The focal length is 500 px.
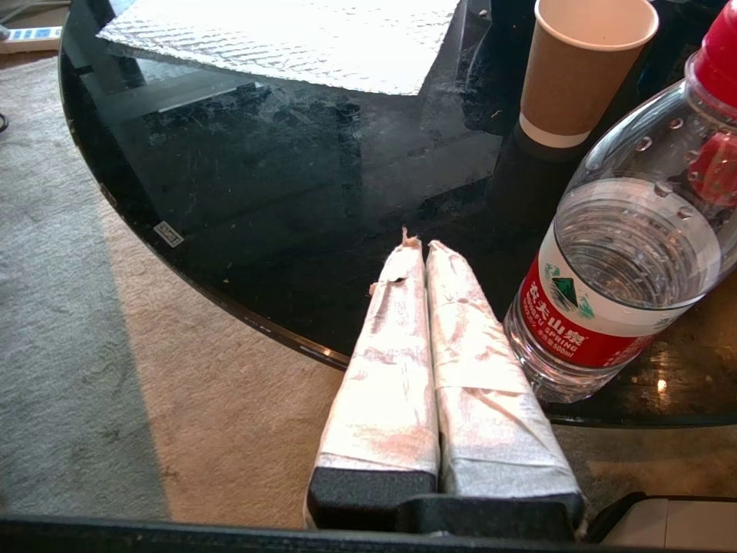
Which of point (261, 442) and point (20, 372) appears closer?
point (261, 442)

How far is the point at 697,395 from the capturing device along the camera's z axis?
0.288m

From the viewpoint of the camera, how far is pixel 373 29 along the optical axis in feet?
1.560

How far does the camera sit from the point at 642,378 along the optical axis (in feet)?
0.962

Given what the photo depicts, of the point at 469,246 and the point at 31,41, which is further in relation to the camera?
the point at 31,41

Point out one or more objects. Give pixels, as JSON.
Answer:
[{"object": "red-capped water bottle", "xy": [644, 253]}]

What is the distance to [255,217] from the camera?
14.14 inches

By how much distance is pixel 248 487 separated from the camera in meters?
0.676

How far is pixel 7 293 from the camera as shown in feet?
2.777

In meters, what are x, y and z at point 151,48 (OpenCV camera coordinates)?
(-0.201, -0.210, 0.462)

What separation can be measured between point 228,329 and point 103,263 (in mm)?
272

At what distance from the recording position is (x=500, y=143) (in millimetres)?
396

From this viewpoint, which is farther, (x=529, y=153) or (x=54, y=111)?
(x=54, y=111)

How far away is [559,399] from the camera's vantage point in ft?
0.895

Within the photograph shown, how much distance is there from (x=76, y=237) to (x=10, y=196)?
0.188 meters

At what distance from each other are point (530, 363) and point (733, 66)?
0.165 m

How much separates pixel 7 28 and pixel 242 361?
111.9 centimetres

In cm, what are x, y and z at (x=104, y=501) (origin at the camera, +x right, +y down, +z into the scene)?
(-36.1, 30.7, 67.2)
